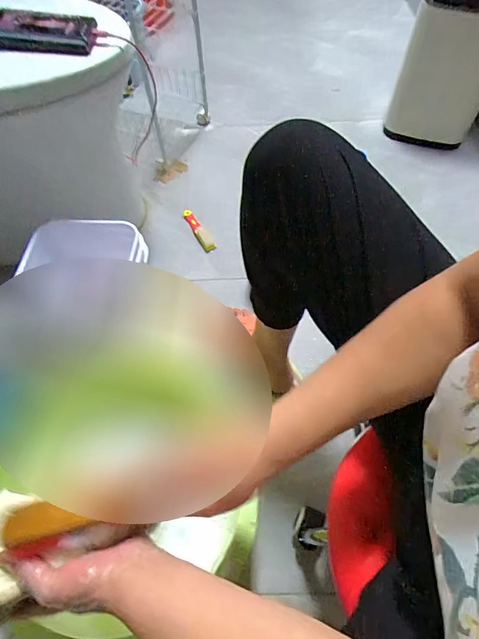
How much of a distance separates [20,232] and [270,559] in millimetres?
855

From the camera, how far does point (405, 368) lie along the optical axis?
0.292 meters

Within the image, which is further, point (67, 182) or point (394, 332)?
point (67, 182)

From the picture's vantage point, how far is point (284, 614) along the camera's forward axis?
0.267 meters

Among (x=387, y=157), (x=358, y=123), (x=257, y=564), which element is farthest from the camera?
(x=358, y=123)

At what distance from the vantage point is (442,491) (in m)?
0.239

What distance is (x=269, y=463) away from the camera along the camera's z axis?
1.049 feet

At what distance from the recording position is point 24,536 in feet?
1.017

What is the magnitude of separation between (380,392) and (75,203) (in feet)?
2.733

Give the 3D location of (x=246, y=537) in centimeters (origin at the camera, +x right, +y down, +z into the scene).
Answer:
(0.9, 27.1, 45.7)

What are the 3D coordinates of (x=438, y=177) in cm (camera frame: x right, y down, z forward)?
(55.0, -39.2, 101.7)

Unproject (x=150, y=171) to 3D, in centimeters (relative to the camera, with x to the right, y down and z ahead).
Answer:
(-25.0, -41.3, 103.0)

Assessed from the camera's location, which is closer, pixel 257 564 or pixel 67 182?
pixel 257 564

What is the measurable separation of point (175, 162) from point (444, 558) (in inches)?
42.68

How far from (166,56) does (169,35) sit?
54 mm

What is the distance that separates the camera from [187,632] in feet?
0.872

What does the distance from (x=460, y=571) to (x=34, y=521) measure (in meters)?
0.326

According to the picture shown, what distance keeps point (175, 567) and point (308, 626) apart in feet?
0.394

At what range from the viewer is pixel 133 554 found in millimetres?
330

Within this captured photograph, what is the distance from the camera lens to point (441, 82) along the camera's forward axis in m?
0.956

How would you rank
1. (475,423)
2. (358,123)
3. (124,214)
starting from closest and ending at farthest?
(475,423)
(124,214)
(358,123)

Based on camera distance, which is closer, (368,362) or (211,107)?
(368,362)

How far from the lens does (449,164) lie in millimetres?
1033
